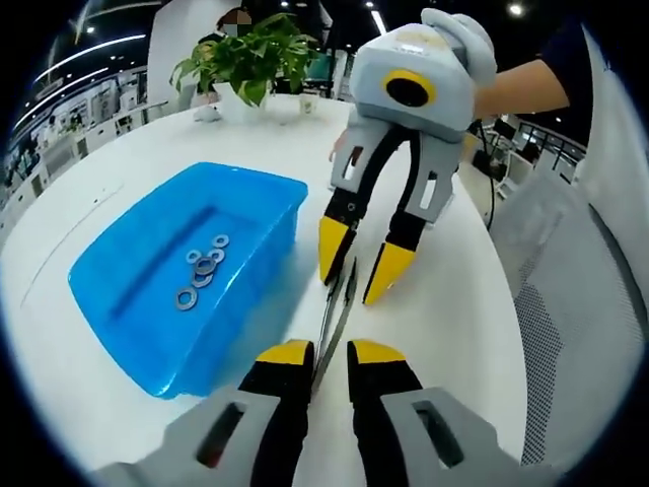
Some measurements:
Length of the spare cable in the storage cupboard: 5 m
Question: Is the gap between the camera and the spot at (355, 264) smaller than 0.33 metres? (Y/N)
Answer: Y

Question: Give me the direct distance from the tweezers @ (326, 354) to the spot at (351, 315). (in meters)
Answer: 0.035 metres

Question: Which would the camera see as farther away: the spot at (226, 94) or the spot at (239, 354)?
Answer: the spot at (226, 94)

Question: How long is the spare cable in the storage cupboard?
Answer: 5 m long

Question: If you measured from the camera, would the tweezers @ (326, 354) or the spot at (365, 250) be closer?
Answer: the tweezers @ (326, 354)

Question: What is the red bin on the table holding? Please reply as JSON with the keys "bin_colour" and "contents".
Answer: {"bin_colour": "blue, not red", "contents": "metal washers"}

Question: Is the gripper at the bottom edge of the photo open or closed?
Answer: It is open, with a gap between its two fingertips.

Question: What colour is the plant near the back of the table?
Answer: The plant is green.

